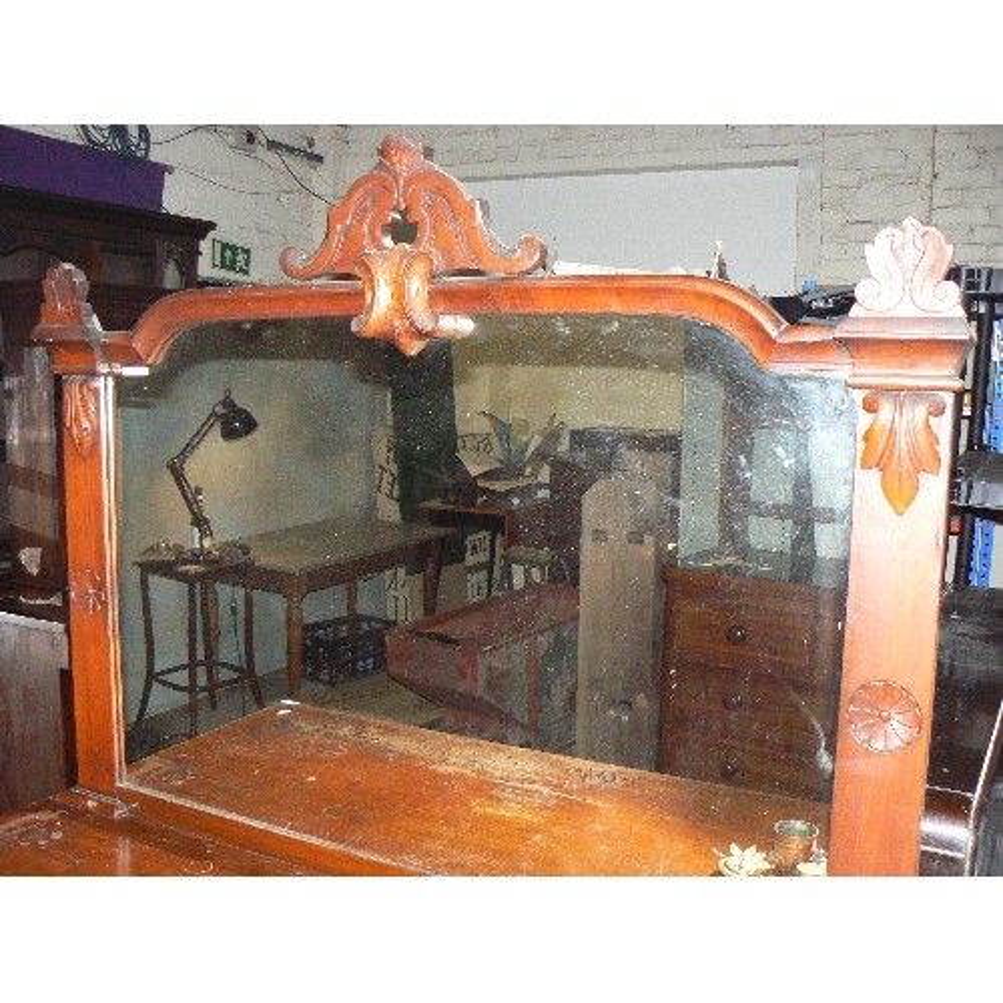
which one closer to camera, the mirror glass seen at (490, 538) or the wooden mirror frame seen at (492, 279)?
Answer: The wooden mirror frame.
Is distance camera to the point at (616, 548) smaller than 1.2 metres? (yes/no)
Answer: No.
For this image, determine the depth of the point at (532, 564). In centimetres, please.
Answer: Roughly 265.0 centimetres.
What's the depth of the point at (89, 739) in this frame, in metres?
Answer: Roughly 2.374 metres.
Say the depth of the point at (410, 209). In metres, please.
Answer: Roughly 2.041 metres.
